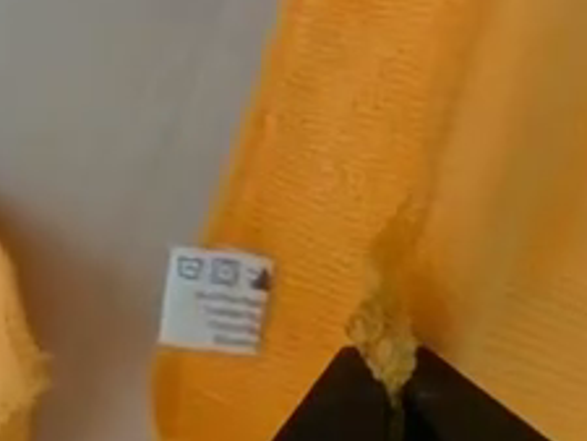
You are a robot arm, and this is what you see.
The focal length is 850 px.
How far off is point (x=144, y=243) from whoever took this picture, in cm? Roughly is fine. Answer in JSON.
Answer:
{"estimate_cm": 19}
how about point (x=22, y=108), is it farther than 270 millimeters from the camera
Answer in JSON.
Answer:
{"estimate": false}
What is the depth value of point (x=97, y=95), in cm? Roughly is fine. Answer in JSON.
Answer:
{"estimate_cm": 19}
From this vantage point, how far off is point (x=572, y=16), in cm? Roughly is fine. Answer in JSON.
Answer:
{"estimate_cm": 16}
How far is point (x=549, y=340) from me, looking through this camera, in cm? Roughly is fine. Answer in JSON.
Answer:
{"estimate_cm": 16}
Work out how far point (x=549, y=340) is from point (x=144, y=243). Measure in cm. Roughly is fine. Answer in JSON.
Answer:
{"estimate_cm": 9}
